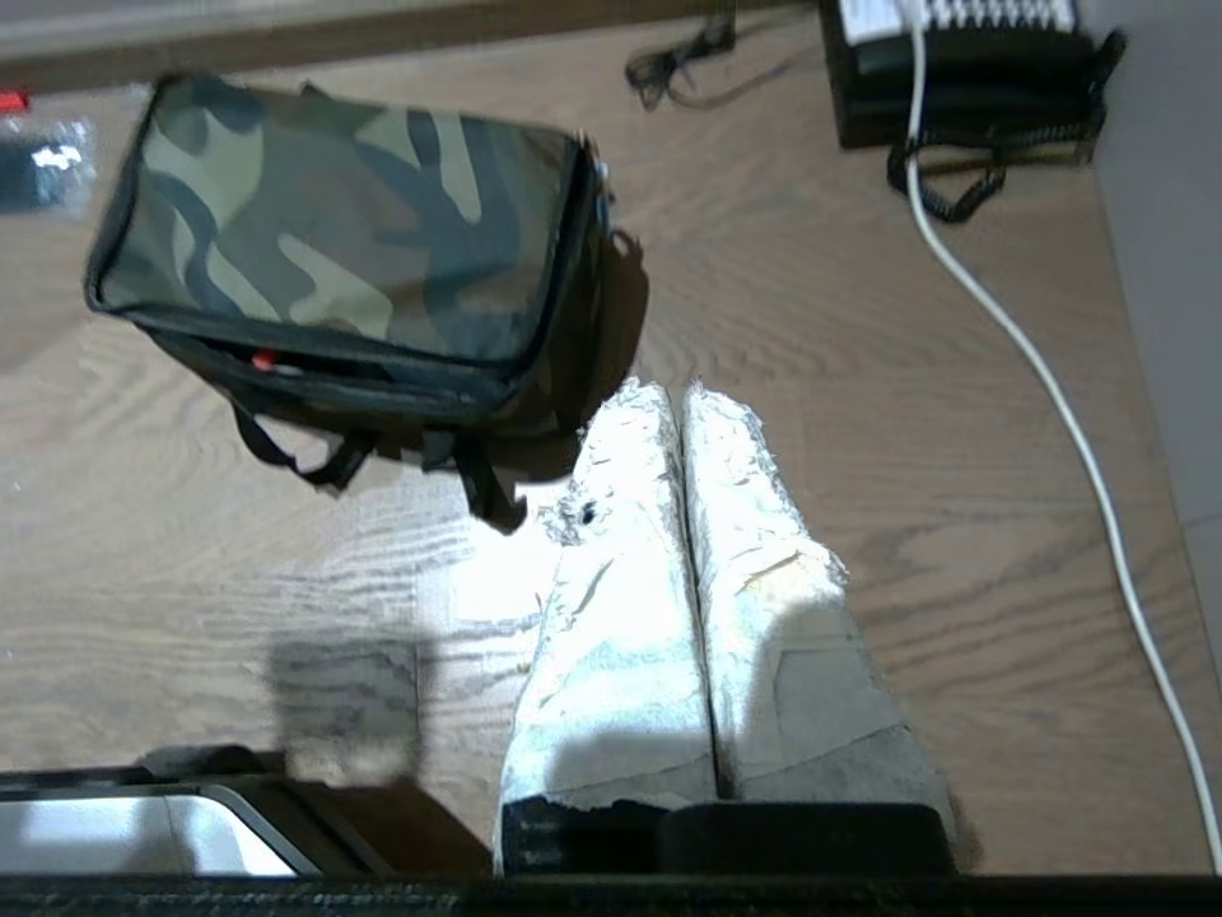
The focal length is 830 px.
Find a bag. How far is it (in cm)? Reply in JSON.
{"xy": [349, 246], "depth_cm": 55.0}
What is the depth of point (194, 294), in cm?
55.3
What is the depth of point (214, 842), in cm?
38.4
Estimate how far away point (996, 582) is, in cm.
62.9
